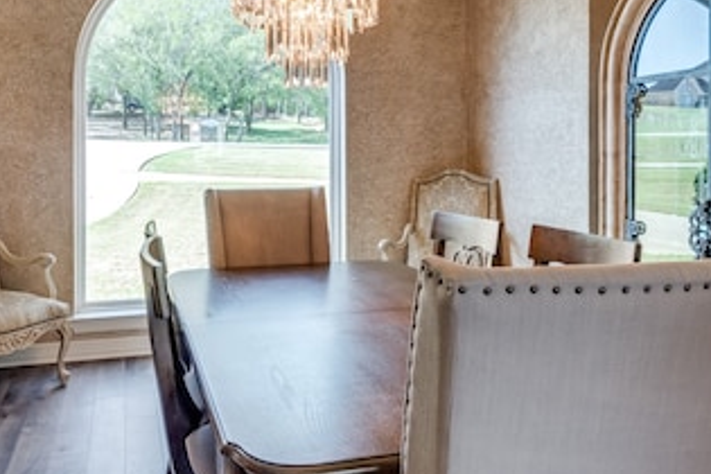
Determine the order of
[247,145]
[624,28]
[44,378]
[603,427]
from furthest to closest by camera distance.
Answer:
[247,145] > [44,378] > [624,28] > [603,427]

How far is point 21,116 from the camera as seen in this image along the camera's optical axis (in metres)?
3.55

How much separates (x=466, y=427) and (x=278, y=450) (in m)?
0.37

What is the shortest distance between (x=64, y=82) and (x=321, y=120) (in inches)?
65.3

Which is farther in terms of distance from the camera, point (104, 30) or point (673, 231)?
point (104, 30)

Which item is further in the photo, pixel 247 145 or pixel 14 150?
pixel 247 145

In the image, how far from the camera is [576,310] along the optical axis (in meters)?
0.97

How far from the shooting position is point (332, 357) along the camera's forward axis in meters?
1.67

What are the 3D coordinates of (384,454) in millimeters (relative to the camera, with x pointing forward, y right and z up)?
(1194, 44, -371)

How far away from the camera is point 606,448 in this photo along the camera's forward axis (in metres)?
1.07

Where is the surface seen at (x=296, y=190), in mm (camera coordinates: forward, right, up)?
(3068, -288, 230)

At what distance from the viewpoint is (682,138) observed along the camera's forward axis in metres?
2.86

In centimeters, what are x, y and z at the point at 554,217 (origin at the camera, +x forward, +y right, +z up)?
(373, 108, 13)

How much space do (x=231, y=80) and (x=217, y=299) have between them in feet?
7.30

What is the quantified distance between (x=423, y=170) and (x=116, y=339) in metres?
2.26

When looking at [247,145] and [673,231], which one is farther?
[247,145]

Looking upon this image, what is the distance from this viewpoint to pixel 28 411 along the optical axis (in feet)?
10.2

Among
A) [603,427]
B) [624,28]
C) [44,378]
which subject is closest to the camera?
[603,427]

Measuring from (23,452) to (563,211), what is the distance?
9.41ft

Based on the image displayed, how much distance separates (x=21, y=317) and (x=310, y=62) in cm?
203

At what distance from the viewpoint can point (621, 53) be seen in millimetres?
2959

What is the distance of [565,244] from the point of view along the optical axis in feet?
7.81

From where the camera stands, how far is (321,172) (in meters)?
4.39
